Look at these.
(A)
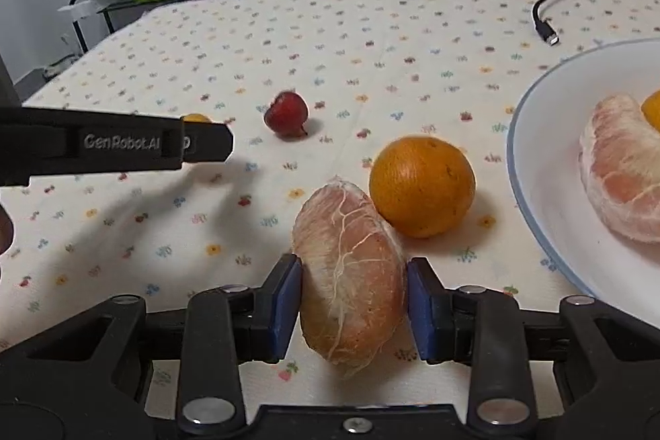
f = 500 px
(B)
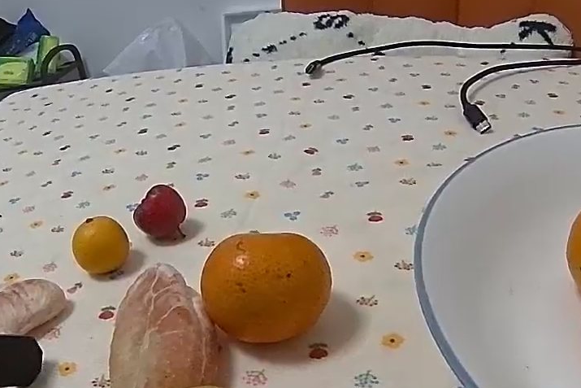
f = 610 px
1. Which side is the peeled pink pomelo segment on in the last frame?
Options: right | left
left
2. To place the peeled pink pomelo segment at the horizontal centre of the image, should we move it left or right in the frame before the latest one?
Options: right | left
left
